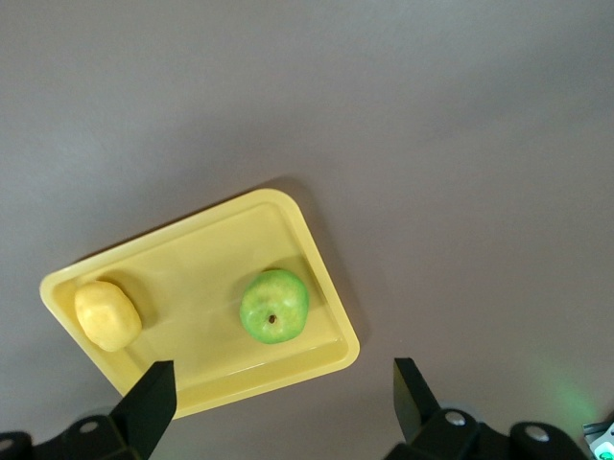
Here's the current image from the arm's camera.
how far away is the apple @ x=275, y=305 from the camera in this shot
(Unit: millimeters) 396 millimeters.
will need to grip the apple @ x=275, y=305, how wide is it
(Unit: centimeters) 7.5 centimeters.
